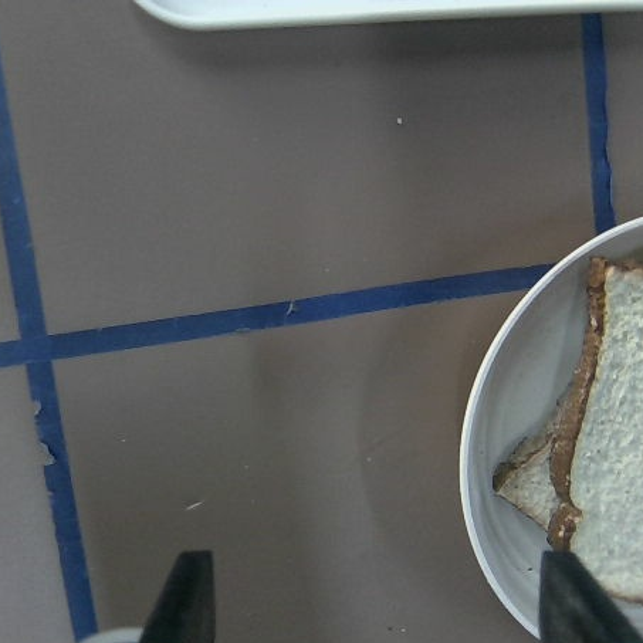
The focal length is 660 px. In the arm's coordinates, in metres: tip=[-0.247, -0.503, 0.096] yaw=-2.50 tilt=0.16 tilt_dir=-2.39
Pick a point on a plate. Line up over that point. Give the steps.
Plate: at (534, 354)
Going straight down, the gripper lands at: (308, 454)
Offset right in the picture ≈ 0.098 m
Offset up in the picture ≈ 0.039 m
Picture right, in the arm's axes = (cos(yaw), sin(yaw)) = (cos(-2.50), sin(-2.50)) = (-0.801, -0.598)
Picture up, in the arm's axes = (-sin(yaw), cos(yaw)) = (0.598, -0.801)
Move = offset right × picture right + offset up × picture up = 0.098 × (-0.801, -0.598) + 0.039 × (0.598, -0.801) = (-0.055, -0.090) m
New position = tip + move = (-0.247, -0.503) + (-0.055, -0.090) = (-0.302, -0.593) m
Length of the move = √((-0.055)² + (-0.090)²) = 0.105 m
Lined up already (within 0.02 m)? 0.105 ≥ 0.02, so no
